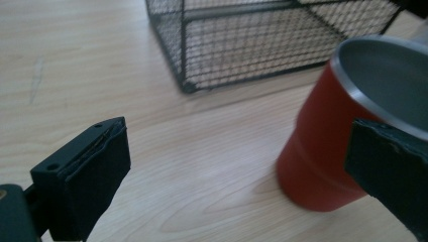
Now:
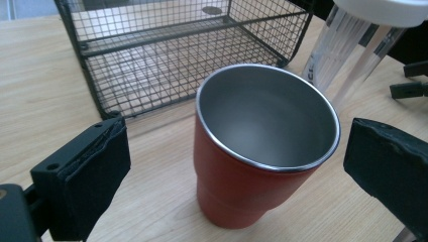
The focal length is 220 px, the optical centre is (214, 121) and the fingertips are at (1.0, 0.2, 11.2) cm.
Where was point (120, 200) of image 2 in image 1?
[200, 166]
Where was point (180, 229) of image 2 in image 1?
[258, 203]
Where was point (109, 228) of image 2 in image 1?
[191, 191]
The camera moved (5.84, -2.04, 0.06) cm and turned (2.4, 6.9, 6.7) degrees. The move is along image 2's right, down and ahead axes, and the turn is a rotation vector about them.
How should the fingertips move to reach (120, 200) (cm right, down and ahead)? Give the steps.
Same point in image 1: (200, 166)
Lens distortion: small
Corrected for the turn = (200, 166) rotated by (-2.4, -6.9, -6.7) degrees = (179, 179)
Shift in x = 179 - 120 = 59 px
Pixels from centre = 179 - 214 = -35 px
Depth = (focal length * move right - pixels from centre * move ahead) / shift = (220 * 5.84 - (-35) * 0.06) / 59 = (1284.8 - (-2.1)) / 59 = 1286.9 / 59 = 21.8 cm
Right of the camera = (x - centre x) * depth / focal length = (120 - 214) * 21.8 / 220 = -9.3 cm
Down from the camera = (y - centre y) * depth / focal length = (200 - 121) * 21.8 / 220 = 7.8 cm
From the fingertips = (right, down, depth) - fingertips = (-9.3, 7.8, 21.8) - (1.0, 0.2, 11.2) = (-10.3, 7.6, 10.6) cm
Would closing now pinch that exact spot? no
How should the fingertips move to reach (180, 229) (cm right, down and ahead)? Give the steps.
Same point in image 1: (258, 203)
Lens distortion: small
Corrected for the turn = (258, 203) rotated by (-2.4, -6.9, -6.7) degrees = (241, 208)
Shift in x = 241 - 180 = 61 px
Pixels from centre = 241 - 214 = 27 px
Depth = (focal length * move right - pixels from centre * move ahead) / shift = (220 * 5.84 - 27 * 0.06) / 61 = (1284.8 - 1.62) / 61 = 1283.18 / 61 = 21.0 cm
Right of the camera = (x - centre x) * depth / focal length = (180 - 214) * 21.0 / 220 = -3.2 cm
Down from the camera = (y - centre y) * depth / focal length = (229 - 121) * 21.0 / 220 = 10.3 cm
From the fingertips = (right, down, depth) - fingertips = (-3.2, 10.3, 21.0) - (1.0, 0.2, 11.2) = (-4.2, 10.1, 9.8) cm
Would closing now pinch that exact spot? no
